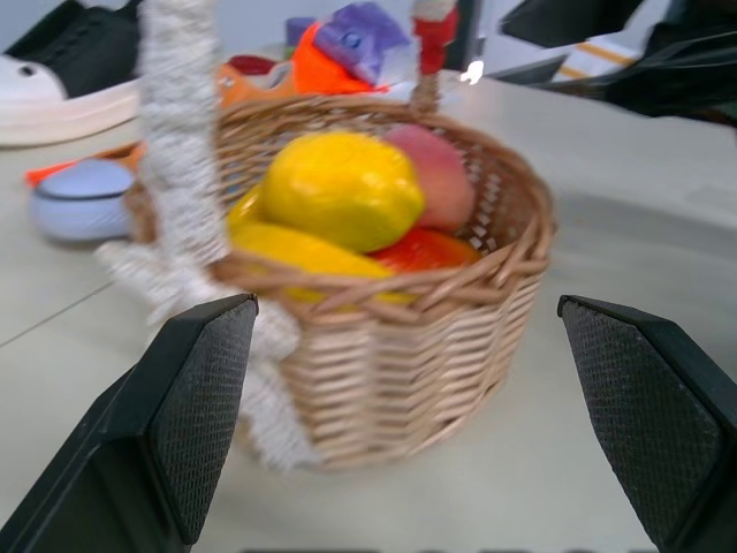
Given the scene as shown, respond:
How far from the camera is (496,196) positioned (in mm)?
252

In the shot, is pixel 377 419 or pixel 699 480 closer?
pixel 699 480

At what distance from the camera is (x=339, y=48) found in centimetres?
63.2

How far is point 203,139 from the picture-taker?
0.421 ft

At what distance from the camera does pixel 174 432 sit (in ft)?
0.209

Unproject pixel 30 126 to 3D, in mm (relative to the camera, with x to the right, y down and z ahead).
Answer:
(-327, -147, 437)

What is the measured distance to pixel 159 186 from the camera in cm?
12.8

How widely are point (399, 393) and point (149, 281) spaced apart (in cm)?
9.5

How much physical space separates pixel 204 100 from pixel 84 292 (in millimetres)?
218

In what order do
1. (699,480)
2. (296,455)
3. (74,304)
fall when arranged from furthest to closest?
(74,304) > (296,455) > (699,480)

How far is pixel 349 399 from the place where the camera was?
166 mm

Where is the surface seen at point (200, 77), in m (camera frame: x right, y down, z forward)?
(-0.045, -0.054, 0.121)

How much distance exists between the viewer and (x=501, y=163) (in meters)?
0.248

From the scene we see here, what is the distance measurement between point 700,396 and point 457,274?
0.089m

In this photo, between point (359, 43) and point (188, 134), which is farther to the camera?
point (359, 43)

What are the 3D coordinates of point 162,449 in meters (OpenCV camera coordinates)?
(-0.027, 0.023, 0.060)

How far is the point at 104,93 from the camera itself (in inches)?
18.65

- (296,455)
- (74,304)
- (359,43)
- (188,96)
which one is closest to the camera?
(188,96)

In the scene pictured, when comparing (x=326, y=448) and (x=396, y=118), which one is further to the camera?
(x=396, y=118)

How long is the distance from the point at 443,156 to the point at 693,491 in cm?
21.3

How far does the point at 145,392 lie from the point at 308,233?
5.73 inches

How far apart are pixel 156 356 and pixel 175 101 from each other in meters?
0.080

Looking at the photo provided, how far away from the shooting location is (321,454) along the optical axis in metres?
0.184
